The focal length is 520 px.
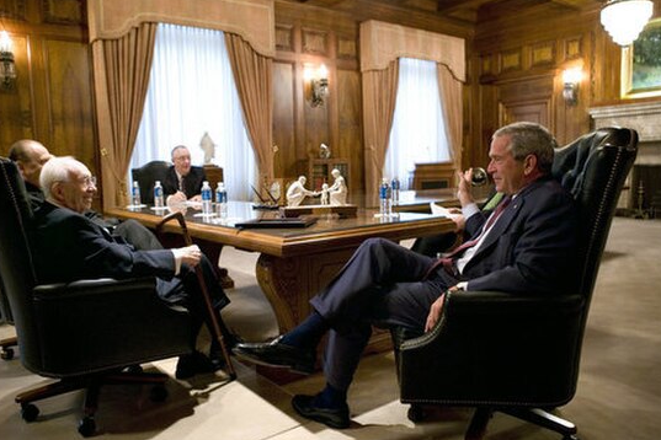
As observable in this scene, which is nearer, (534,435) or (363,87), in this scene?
(534,435)

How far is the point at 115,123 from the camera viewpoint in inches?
219

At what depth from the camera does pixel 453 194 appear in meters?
4.45

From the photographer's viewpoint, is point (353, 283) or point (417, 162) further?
point (417, 162)

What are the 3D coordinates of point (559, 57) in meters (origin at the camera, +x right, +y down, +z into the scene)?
(3.57, -2.55, 8.25)

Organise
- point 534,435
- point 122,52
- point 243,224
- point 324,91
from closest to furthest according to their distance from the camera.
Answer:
point 534,435, point 243,224, point 122,52, point 324,91

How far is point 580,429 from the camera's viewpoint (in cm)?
186

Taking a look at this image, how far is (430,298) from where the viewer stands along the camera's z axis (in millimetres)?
1856

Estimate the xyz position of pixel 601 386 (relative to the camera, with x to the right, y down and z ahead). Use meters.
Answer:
(1.14, 0.70, 2.23)

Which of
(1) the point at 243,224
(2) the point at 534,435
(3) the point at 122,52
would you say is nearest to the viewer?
(2) the point at 534,435

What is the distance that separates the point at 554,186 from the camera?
165cm

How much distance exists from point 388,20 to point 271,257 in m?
6.70

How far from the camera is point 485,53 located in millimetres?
9141

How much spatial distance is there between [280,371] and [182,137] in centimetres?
438

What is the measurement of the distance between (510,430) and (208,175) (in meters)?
4.69

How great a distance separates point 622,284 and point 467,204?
7.82 feet

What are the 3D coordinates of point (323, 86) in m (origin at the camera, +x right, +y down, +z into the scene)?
(-0.10, -1.84, 7.16)

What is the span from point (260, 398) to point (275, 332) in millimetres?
886

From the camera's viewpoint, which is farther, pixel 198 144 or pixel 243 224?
pixel 198 144

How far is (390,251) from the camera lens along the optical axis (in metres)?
2.00

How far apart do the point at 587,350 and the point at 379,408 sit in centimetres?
126

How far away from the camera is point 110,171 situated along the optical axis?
561cm

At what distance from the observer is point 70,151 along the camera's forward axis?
18.3ft
